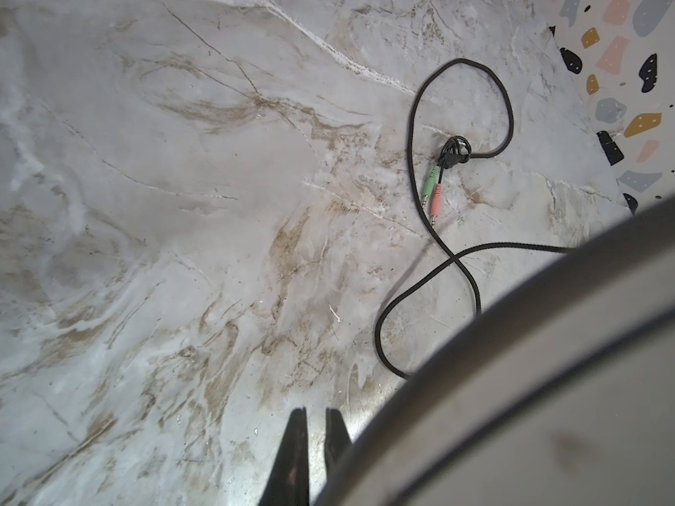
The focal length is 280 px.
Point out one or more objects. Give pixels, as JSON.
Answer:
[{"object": "black cord", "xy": [508, 246]}]

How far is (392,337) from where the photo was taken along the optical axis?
0.278 meters

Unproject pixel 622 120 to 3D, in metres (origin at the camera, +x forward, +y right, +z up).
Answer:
(0.484, 0.443, 0.194)

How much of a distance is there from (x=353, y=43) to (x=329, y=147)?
0.392ft

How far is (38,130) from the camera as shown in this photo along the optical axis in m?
0.198

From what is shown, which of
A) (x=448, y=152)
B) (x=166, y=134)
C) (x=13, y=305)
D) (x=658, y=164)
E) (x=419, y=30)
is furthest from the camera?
(x=658, y=164)

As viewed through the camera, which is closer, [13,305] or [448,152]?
[13,305]

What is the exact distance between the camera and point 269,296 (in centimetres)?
24.0

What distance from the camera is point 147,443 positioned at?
19.2 cm

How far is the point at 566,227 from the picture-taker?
0.399 meters

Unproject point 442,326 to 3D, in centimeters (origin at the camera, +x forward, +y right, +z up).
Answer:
(30.2, 10.8, -7.3)

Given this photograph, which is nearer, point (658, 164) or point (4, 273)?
point (4, 273)

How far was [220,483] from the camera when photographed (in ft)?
0.674

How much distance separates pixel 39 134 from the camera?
197mm

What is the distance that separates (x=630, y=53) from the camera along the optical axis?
45.1 cm

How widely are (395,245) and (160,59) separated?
25.9 cm

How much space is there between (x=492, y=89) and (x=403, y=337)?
32.0cm

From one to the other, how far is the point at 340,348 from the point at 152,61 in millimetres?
279
